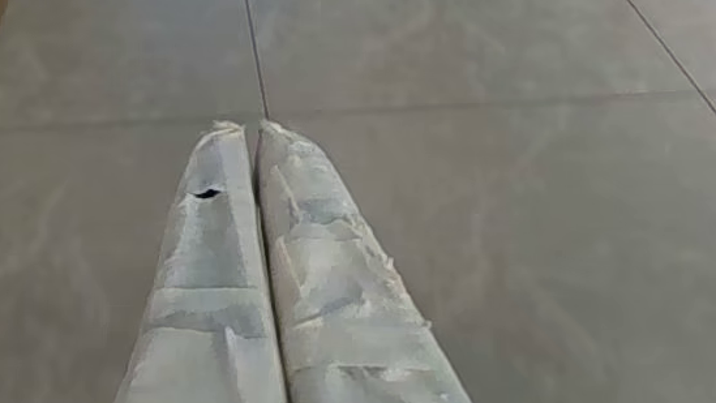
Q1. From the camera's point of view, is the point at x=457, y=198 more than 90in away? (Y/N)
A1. N

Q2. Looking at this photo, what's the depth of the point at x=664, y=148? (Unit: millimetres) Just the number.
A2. 1222

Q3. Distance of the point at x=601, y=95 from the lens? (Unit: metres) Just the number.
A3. 1.296

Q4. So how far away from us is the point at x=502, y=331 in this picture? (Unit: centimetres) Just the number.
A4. 97.0

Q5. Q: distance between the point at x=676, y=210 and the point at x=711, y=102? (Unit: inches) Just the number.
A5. 9.9

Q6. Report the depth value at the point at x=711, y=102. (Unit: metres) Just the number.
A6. 1.309

